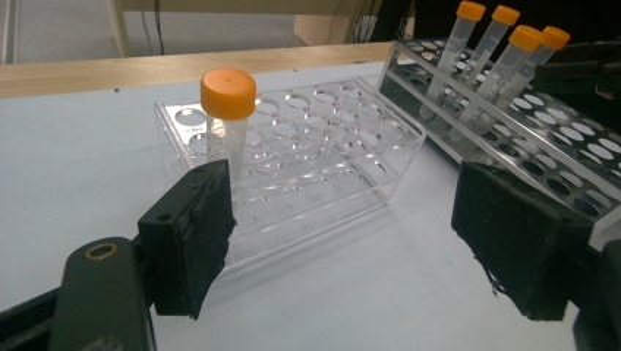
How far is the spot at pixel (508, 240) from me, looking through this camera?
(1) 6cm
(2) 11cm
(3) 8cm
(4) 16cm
3

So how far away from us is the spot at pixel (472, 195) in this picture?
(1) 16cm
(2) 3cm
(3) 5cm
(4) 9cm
4

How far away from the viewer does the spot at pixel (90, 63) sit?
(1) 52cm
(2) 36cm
2

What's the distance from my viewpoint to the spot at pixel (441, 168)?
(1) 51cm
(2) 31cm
2

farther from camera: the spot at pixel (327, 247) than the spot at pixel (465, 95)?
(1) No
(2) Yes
1

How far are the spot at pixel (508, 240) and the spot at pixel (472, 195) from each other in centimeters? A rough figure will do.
2cm.

